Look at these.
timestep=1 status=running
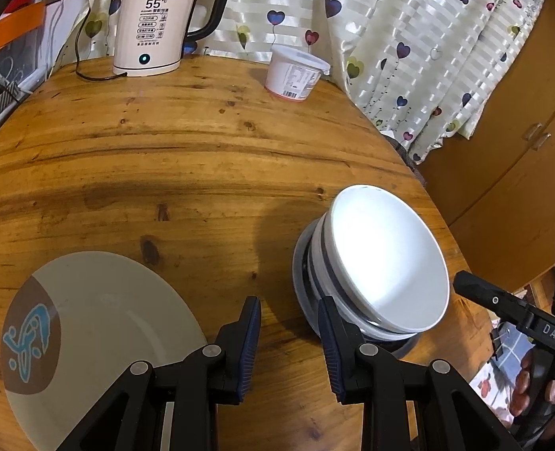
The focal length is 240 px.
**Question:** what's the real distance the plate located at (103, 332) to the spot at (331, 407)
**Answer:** Best guess: 6.7 inches.

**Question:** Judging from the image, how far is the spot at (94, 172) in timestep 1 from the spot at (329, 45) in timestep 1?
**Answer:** Roughly 25.2 inches.

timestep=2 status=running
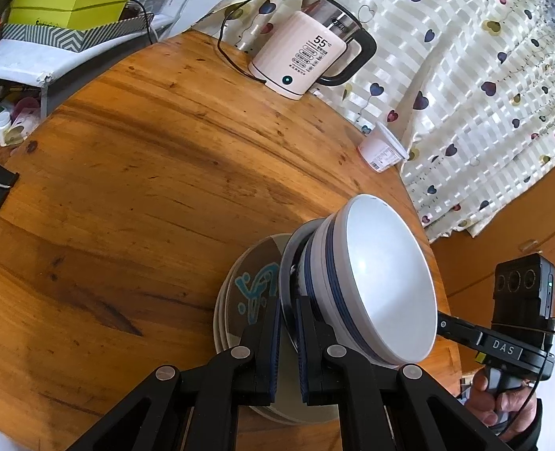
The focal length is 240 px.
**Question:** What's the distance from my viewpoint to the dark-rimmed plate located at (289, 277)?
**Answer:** That's 5.3 inches.

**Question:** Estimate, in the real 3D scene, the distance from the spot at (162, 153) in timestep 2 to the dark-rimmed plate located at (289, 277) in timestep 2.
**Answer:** Roughly 6.6 inches.

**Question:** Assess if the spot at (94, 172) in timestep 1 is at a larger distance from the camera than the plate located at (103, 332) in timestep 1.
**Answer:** yes

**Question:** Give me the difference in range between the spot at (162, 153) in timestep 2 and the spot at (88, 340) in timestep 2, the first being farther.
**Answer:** It's 4.1 inches farther away.

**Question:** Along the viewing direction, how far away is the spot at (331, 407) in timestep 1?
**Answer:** The camera is 5.6 inches from the spot at (331, 407) in timestep 1.

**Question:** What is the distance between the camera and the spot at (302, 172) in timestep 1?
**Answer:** Approximately 11.4 inches.

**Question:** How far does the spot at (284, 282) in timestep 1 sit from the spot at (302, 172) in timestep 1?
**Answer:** About 5.8 inches apart.

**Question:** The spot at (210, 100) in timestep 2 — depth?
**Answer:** Close to 11.7 inches.

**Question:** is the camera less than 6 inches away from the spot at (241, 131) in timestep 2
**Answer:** no

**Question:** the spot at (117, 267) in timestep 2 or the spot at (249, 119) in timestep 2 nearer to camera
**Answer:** The spot at (117, 267) in timestep 2.

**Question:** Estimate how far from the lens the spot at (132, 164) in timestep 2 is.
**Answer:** Its depth is about 7.1 inches.

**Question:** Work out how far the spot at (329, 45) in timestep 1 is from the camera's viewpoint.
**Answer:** Around 20.8 inches.

